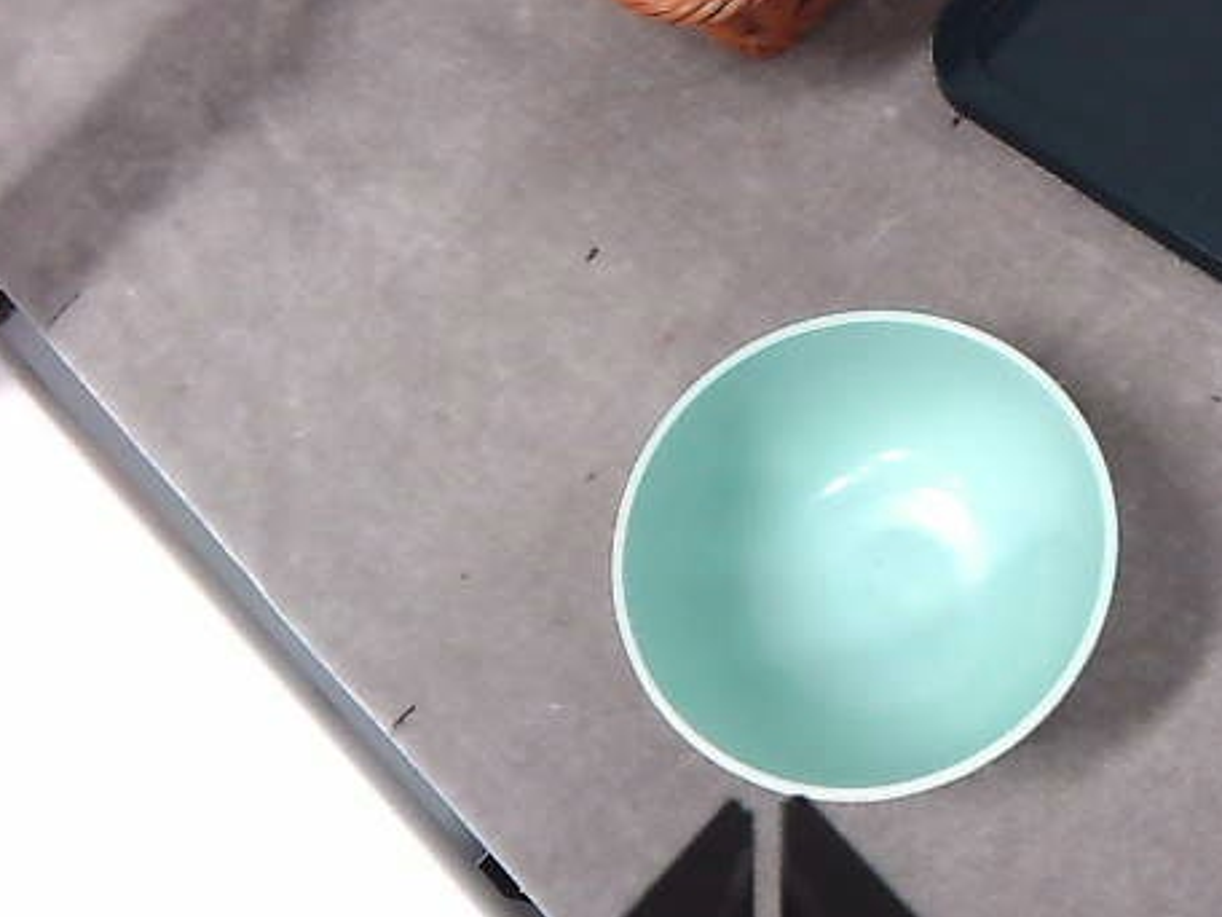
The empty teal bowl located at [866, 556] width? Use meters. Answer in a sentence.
It measures about 0.115 metres.
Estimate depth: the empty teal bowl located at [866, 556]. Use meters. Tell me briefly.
Roughly 0.336 metres from the viewpoint.
